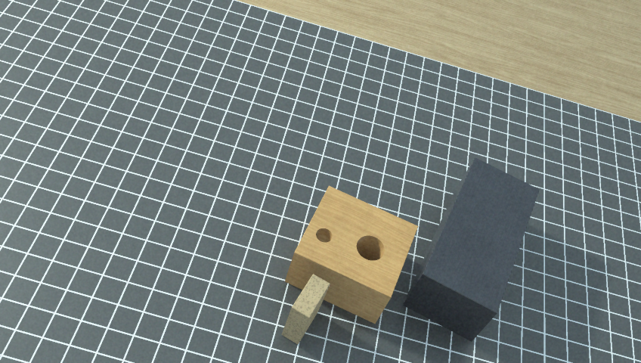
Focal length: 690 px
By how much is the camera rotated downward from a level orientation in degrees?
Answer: 51
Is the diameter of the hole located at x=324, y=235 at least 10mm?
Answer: yes
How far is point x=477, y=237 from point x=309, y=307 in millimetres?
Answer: 252
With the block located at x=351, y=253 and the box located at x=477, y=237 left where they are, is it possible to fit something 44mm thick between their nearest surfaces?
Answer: no
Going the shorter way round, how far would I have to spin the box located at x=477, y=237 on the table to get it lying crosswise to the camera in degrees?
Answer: 64
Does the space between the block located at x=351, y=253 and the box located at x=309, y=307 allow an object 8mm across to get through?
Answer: yes
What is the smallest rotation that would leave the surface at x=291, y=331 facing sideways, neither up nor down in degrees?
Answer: 0
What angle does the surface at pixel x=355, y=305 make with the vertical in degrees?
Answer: 0
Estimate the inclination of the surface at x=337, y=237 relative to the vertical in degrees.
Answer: 90
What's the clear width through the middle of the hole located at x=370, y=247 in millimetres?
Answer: 37
